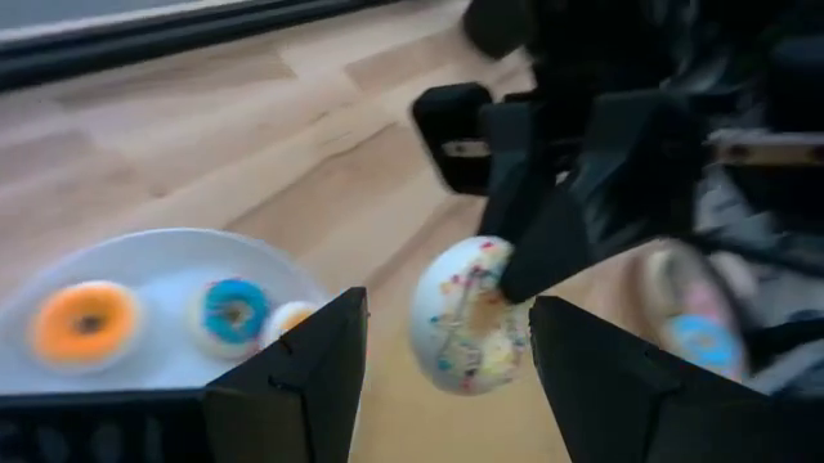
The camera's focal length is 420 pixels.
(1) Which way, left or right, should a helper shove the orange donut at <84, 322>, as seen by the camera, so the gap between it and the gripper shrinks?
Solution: Right.
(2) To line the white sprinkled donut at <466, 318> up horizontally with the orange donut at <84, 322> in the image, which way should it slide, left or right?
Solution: Left.
